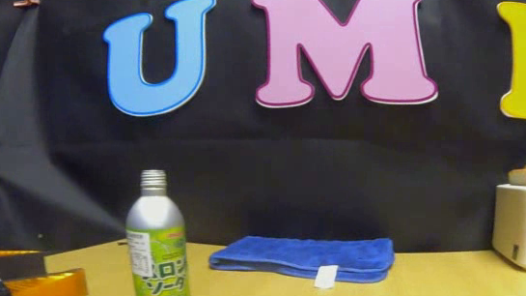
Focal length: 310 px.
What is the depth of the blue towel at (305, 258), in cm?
63.4
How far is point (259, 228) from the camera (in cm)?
75.0
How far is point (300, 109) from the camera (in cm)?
64.8
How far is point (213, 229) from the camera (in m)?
0.776
